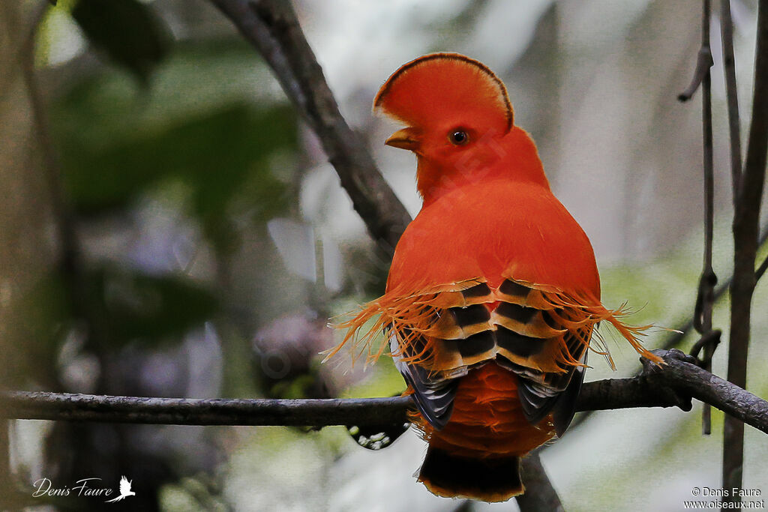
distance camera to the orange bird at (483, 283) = 0.563 meters
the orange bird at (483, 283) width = 0.143 meters
